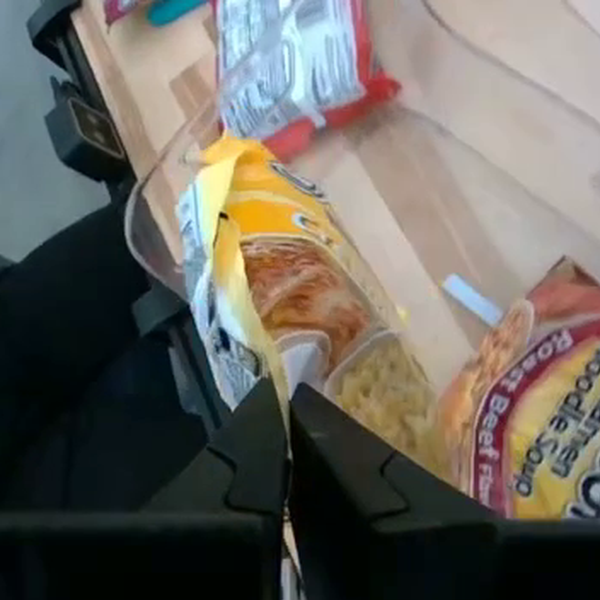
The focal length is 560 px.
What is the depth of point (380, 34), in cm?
34.4
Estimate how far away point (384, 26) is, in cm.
34.4
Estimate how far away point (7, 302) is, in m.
0.763
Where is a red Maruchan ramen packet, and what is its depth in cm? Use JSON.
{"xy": [314, 82], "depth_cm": 31.8}
